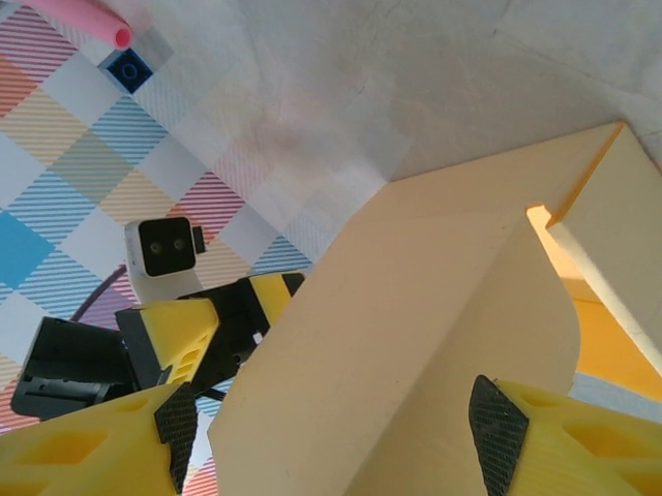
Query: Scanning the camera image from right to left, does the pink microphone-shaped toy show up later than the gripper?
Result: Yes
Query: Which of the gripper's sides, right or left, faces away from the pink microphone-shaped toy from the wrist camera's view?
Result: Right
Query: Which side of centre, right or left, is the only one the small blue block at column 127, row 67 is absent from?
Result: Right
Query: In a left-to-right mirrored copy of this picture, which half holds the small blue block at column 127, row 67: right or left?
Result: Right
